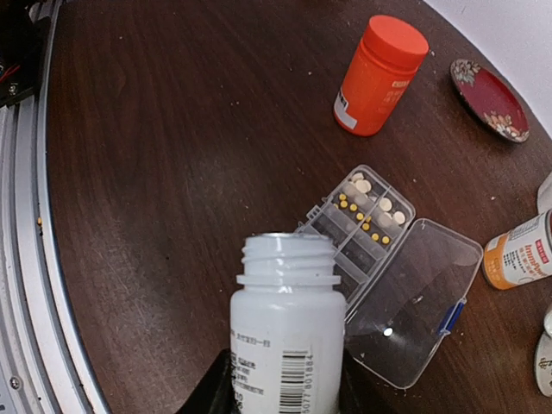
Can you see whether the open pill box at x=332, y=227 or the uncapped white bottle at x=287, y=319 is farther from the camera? The open pill box
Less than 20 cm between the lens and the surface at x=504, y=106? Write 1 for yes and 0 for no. 0
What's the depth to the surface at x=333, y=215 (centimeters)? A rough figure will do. About 23 cm
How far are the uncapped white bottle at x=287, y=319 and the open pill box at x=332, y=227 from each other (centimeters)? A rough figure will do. About 17 cm
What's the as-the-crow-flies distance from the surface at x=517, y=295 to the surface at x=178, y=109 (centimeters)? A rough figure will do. About 40 cm
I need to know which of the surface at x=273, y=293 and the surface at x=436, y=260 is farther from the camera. The surface at x=436, y=260
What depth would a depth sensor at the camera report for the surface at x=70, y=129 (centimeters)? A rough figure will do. About 23 cm
